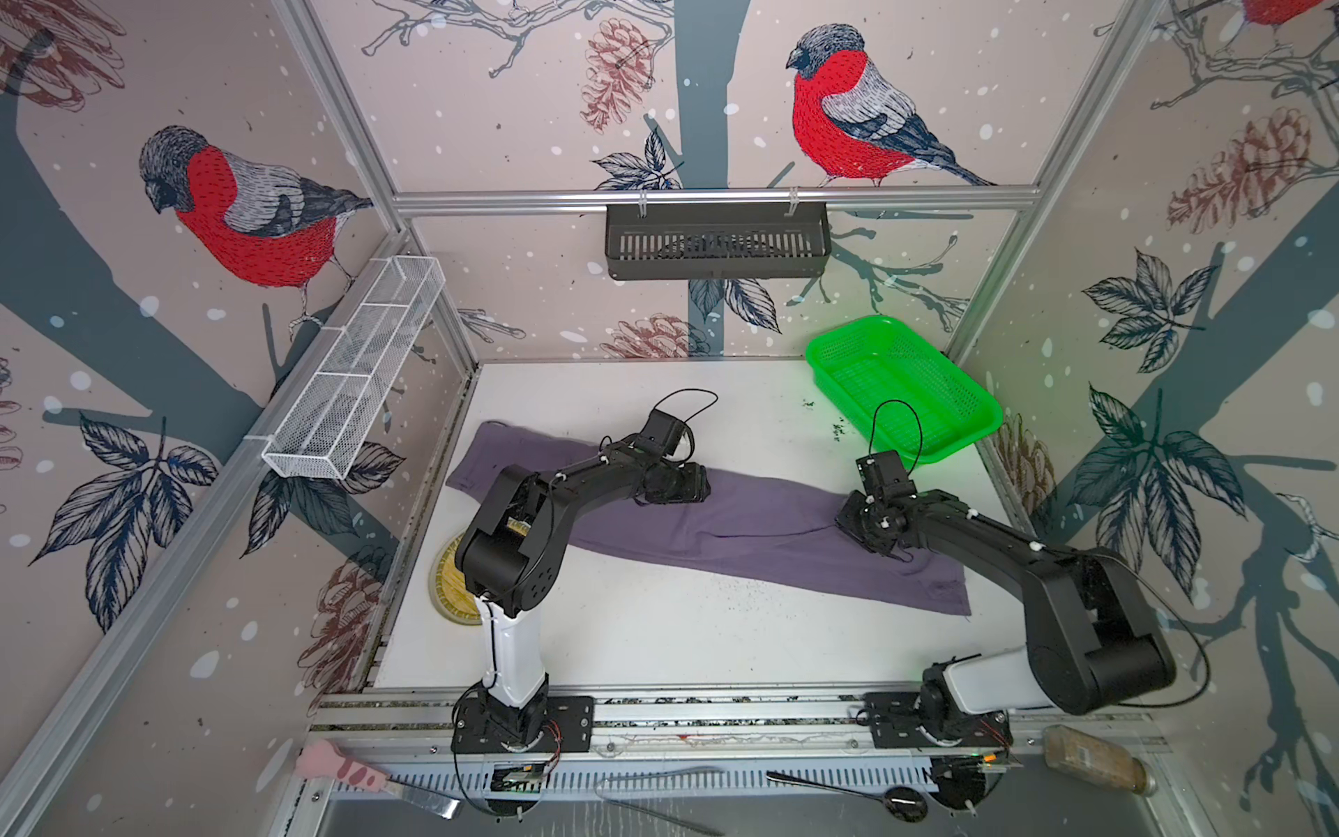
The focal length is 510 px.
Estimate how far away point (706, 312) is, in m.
1.209
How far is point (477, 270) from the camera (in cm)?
111.2
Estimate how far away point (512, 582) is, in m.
0.504
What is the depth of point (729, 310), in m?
1.202
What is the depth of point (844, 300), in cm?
117.8
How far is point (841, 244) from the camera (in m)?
1.063
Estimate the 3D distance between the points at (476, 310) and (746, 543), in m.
0.816
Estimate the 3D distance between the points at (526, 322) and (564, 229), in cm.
27.5
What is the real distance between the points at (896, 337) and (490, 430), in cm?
94.6
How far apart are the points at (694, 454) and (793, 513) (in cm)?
25.7
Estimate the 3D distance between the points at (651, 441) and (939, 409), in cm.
70.4
